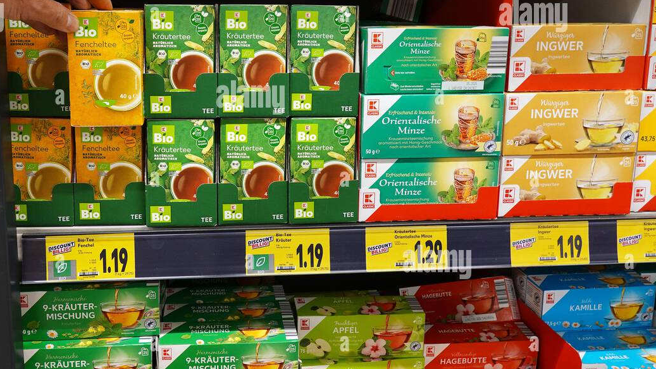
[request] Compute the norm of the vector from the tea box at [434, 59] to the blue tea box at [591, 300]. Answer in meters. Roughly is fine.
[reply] 0.36 meters
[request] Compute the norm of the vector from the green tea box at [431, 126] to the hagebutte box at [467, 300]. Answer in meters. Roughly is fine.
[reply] 0.28 meters
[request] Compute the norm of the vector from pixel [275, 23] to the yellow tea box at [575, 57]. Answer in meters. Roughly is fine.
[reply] 0.31 meters
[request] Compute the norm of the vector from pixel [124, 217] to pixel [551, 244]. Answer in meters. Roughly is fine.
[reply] 0.43 meters
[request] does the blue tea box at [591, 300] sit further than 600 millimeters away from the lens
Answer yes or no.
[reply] Yes
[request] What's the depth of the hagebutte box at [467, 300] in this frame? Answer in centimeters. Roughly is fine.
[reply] 84 centimeters
